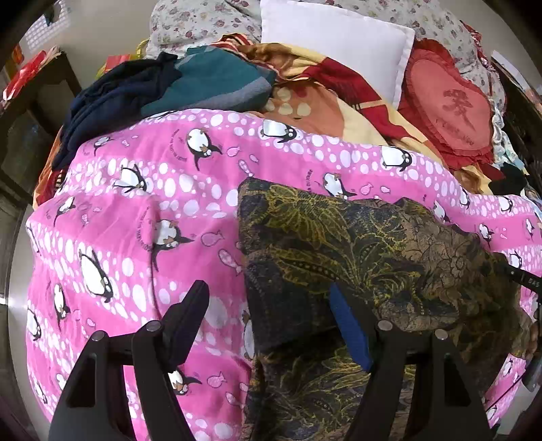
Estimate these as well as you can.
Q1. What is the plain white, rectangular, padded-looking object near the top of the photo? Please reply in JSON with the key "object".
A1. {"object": "pillow"}

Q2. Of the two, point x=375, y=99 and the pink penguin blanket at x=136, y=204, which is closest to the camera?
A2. the pink penguin blanket at x=136, y=204

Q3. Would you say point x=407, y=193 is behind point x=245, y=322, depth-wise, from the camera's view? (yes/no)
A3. yes

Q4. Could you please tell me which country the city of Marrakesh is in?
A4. Morocco

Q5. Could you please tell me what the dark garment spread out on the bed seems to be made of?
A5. It seems to be made of soft, woven fabric.

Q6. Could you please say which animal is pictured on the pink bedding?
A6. Penguins

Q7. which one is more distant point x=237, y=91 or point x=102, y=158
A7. point x=237, y=91

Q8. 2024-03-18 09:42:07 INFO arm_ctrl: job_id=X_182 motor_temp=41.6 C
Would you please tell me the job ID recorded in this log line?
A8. X_182

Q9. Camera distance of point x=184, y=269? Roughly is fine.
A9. 148mm

